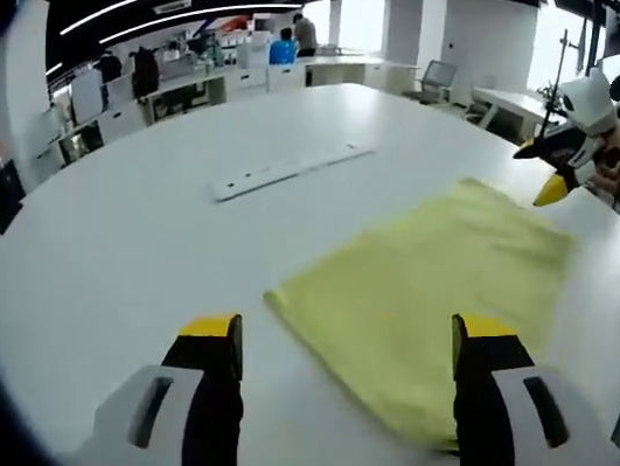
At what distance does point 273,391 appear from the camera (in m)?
0.157

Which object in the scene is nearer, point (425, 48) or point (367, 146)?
point (367, 146)

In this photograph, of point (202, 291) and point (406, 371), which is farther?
point (202, 291)

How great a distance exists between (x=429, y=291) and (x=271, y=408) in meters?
0.169

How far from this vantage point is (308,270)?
0.783 feet

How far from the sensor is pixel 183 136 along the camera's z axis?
56.5 centimetres

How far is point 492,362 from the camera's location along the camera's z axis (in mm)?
59

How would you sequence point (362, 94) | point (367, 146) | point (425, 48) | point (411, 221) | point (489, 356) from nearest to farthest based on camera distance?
1. point (489, 356)
2. point (411, 221)
3. point (367, 146)
4. point (362, 94)
5. point (425, 48)

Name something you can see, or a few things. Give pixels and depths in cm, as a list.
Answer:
- white round table (136, 227): 30.1 cm
- long white strip (281, 168): 39.1 cm
- yellow garment (427, 285): 21.1 cm

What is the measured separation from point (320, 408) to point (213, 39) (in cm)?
633.6

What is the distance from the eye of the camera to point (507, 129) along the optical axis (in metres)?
1.719

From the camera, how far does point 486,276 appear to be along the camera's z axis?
20.9 centimetres

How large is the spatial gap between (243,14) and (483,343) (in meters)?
7.081

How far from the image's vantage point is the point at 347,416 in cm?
13.9

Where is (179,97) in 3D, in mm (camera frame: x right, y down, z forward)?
(-1660, -1570, 2378)

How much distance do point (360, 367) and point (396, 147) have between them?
412 millimetres

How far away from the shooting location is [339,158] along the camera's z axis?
0.414 meters

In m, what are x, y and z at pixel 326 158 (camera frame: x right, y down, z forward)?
(0.027, -0.129, 0.415)
